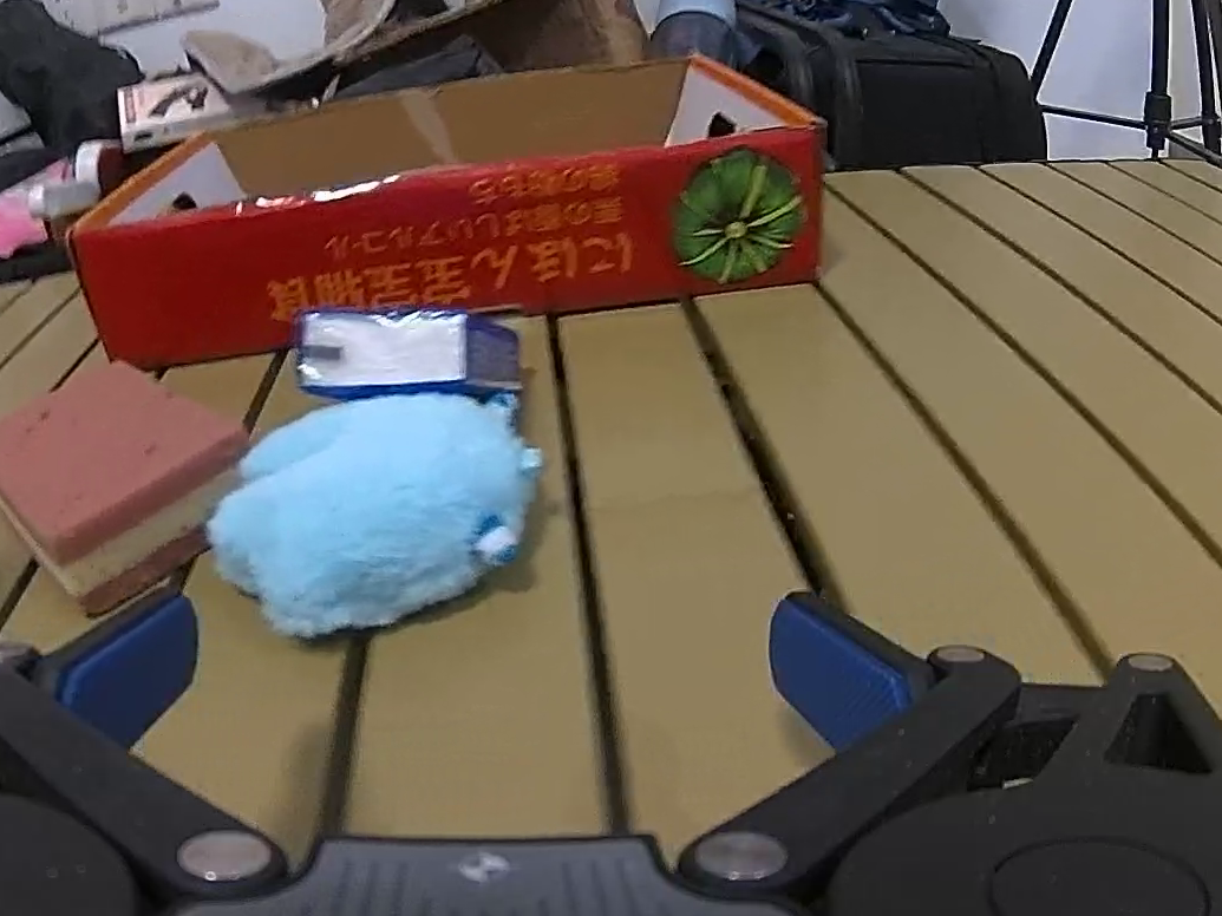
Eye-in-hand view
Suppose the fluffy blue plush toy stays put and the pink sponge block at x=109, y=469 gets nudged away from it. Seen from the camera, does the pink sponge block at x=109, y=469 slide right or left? left
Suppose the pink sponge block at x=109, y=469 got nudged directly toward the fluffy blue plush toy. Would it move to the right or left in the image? right
